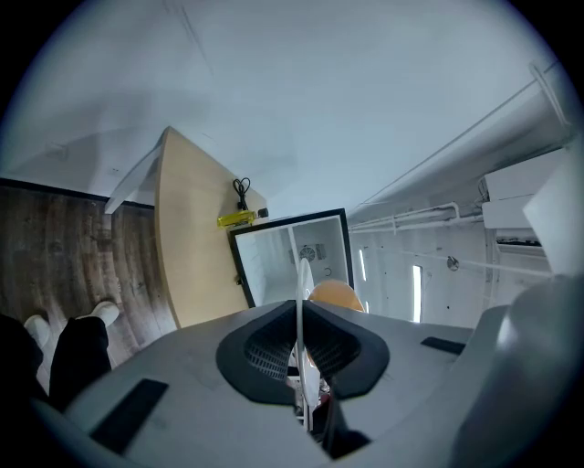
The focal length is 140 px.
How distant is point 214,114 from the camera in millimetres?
294

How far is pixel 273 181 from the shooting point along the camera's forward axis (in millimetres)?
861

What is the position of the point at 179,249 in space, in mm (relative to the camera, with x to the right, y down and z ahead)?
(-293, 40, 291)

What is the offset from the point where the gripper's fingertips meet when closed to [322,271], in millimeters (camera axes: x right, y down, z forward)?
(145, 146, 601)

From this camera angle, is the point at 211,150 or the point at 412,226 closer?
the point at 211,150

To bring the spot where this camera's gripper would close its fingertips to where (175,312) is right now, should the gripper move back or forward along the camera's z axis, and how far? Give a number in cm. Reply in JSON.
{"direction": "forward", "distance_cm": 12.3}

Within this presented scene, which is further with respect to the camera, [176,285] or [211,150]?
[211,150]

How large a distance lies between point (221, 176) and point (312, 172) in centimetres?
54.6

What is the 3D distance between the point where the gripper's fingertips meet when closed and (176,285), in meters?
0.33

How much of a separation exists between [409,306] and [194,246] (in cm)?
436.3

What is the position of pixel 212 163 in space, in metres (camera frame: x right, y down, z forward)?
(-0.336, -0.290, 0.481)

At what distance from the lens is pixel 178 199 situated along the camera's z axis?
1.009ft

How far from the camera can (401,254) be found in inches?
116.15

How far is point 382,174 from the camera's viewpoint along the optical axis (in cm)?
99.0

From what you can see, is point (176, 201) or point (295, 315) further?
point (176, 201)

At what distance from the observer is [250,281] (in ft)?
1.78

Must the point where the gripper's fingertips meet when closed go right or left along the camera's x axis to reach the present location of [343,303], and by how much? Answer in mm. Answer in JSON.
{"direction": "right", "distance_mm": 38}

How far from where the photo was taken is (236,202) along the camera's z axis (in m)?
0.65

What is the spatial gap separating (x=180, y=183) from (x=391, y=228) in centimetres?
294.6

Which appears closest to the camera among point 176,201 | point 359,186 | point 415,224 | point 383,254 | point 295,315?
point 295,315

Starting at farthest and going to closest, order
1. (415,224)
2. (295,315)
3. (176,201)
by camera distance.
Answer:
(415,224) → (176,201) → (295,315)

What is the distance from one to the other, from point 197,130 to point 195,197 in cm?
22.4

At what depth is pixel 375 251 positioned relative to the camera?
4.07 meters

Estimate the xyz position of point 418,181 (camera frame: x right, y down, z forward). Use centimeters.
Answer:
(148.7, -62.4, 125.3)

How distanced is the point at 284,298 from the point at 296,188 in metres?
0.82

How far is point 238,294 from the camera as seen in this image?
0.51 m

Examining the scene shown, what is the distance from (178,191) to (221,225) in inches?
7.80
